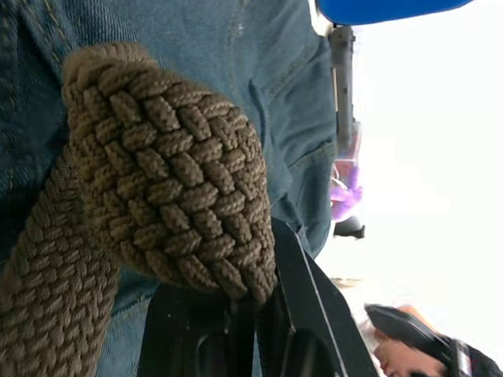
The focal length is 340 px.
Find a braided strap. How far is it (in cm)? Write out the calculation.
Pixel: (169, 156)
Endpoints: (81, 187), (263, 163)
Size in pixels = √((263 − 81)² + (187 − 163)²) = 184 px
Physical size ≈ 3.3 cm
Depth = focal length × physical size / size in pixels = 340 × 3.3 / 184 = 6.1 cm
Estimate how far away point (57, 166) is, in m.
0.103
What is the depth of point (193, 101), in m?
0.058
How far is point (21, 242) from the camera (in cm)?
9.2
